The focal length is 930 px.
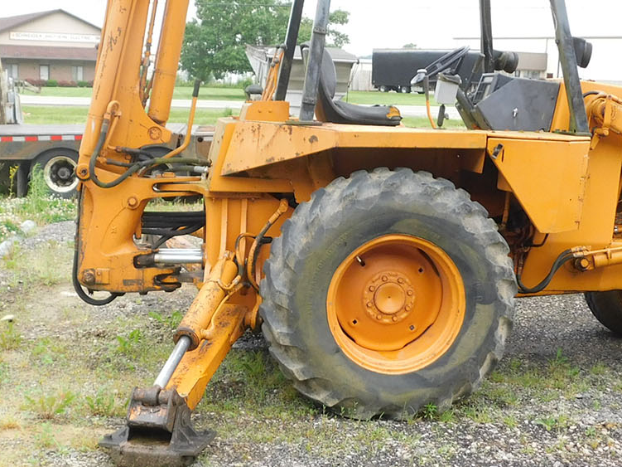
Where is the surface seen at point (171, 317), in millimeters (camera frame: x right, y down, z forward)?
(-981, 587, 6567)

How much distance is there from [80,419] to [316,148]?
1.77 meters

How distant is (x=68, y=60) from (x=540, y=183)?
6276 cm

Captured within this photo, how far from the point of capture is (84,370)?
5.39 metres

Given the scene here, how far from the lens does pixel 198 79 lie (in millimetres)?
6369

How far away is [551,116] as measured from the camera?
4.94 m

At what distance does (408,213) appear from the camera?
4.48 metres

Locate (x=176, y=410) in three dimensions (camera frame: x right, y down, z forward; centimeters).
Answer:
(-58, 76, 406)

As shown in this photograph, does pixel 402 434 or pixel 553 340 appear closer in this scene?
pixel 402 434

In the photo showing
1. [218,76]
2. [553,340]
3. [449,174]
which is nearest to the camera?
[449,174]

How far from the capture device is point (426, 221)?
450 centimetres

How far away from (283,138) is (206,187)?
0.71 meters

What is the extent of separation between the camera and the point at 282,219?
5101mm

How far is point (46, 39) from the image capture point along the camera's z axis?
2702 inches

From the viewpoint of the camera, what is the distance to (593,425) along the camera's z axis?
185 inches

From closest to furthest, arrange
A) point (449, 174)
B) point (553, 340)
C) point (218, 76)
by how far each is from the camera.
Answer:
1. point (449, 174)
2. point (553, 340)
3. point (218, 76)

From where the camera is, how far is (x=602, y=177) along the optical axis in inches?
199

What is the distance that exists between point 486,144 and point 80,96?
42.7 metres

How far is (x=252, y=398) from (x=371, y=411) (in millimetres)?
719

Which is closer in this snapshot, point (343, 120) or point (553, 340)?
point (343, 120)

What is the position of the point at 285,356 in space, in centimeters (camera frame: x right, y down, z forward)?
(-12, 58, 445)

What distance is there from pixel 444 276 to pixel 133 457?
5.76ft

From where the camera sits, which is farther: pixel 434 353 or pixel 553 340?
pixel 553 340
